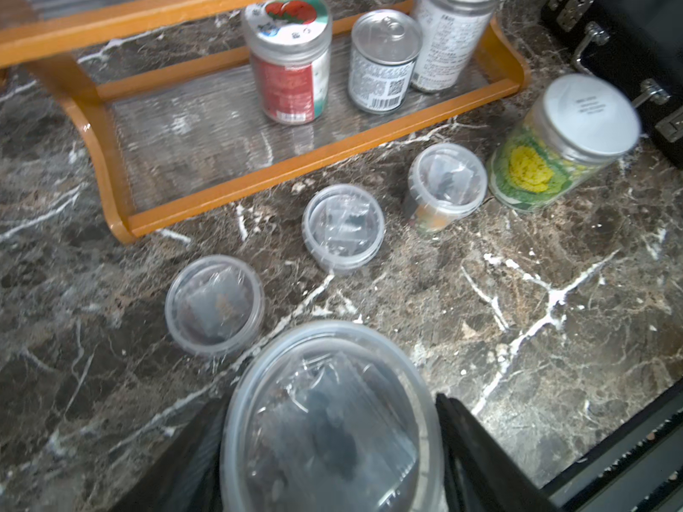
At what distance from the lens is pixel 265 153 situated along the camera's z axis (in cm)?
32.6

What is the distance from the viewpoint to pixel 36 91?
0.333 m

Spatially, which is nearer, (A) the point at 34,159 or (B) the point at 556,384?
(B) the point at 556,384

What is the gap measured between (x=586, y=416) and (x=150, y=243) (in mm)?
441

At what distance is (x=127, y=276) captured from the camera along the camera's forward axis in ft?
0.905

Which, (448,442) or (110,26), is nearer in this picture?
(448,442)

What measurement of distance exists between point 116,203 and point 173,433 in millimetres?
196

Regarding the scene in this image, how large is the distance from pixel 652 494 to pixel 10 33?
1.811ft

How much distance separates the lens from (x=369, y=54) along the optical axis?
286mm

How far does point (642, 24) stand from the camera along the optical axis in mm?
352

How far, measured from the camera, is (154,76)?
0.341 meters

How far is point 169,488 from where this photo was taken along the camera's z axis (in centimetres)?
5.6

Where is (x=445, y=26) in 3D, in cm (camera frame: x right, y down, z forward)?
(10.5, -21.8, 28.5)

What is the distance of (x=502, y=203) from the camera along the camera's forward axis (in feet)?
1.084

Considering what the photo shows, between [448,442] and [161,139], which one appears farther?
[161,139]

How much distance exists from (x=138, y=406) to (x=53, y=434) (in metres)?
0.065

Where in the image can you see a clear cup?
[320,399]

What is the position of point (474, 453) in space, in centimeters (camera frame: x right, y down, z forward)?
(3.1, 4.3, 6.9)
